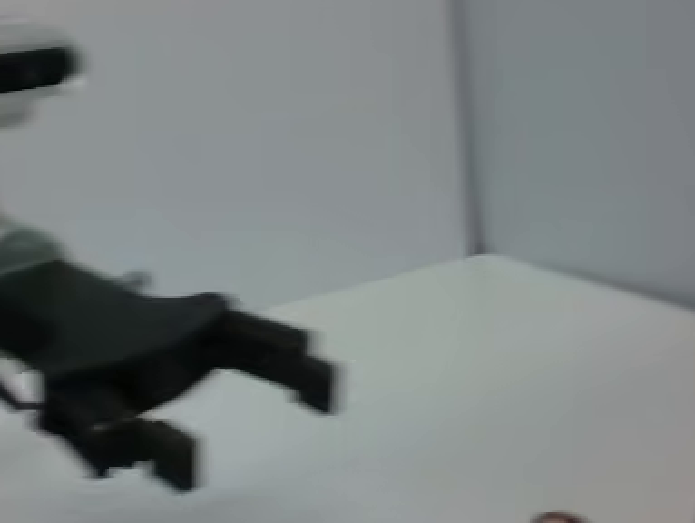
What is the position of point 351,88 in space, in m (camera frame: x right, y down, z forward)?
(0.003, -0.145, 0.917)

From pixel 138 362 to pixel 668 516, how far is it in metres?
0.254

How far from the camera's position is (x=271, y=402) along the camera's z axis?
71.3 cm

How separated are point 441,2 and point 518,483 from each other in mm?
505

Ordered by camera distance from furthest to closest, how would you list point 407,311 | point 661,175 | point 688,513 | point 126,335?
point 407,311
point 661,175
point 688,513
point 126,335

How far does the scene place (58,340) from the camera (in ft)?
1.427

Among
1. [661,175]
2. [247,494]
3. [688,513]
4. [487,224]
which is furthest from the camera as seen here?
[487,224]

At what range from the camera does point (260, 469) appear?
0.614 m

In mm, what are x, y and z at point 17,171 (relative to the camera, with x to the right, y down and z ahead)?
(-245, -67, 812)

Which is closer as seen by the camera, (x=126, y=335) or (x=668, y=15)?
(x=126, y=335)

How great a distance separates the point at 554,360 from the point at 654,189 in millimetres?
163

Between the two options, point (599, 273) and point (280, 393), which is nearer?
point (280, 393)

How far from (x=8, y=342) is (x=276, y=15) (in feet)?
1.607

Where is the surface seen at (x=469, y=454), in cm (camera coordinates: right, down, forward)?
(6.6, 10.5, 59.7)

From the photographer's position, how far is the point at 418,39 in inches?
36.80

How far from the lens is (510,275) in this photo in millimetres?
926

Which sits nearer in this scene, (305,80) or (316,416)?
(316,416)

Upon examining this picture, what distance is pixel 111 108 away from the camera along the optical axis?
2.729ft

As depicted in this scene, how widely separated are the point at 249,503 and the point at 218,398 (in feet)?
0.546

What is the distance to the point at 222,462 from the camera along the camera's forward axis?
632 millimetres

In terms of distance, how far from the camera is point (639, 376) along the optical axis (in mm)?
673

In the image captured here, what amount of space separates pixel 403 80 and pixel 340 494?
18.19 inches

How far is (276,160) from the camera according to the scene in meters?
0.902
